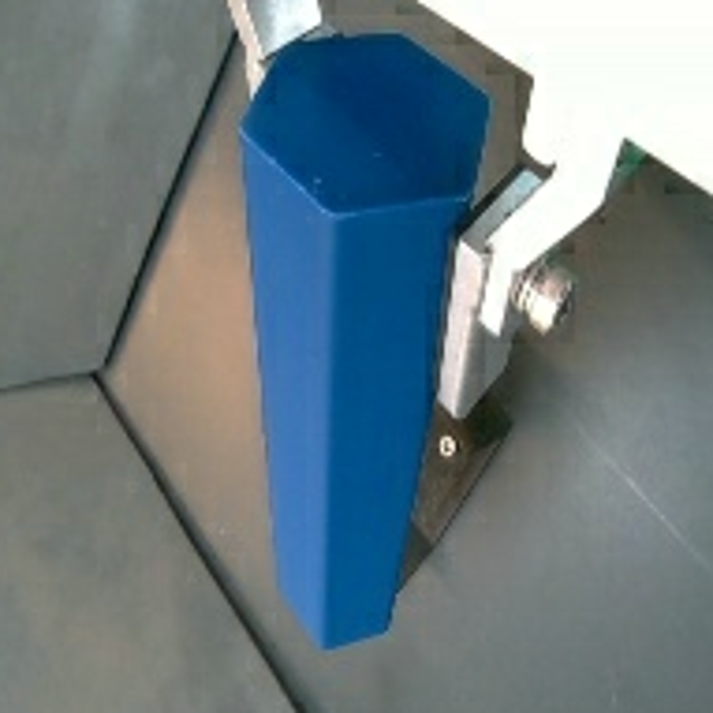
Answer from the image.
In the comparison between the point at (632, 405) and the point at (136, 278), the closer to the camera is the point at (632, 405).
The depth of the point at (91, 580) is 448 mm.
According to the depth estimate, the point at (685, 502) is 300 mm from the camera.
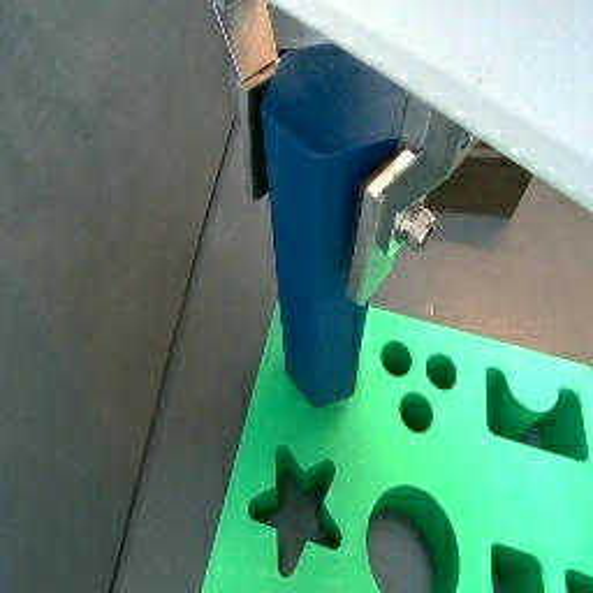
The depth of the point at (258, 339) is 327 mm.
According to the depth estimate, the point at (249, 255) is 370 mm from the camera.
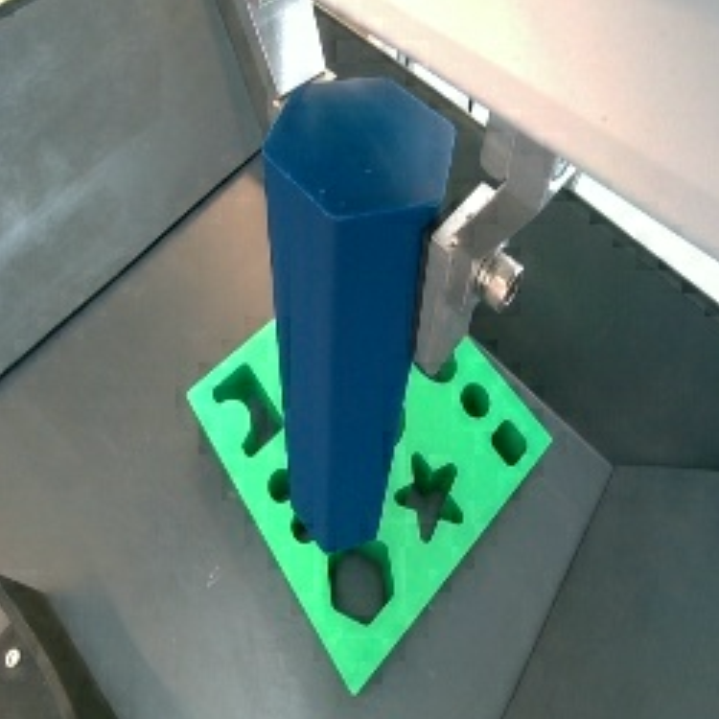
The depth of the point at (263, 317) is 485 mm.
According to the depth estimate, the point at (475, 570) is 396 mm from the camera.
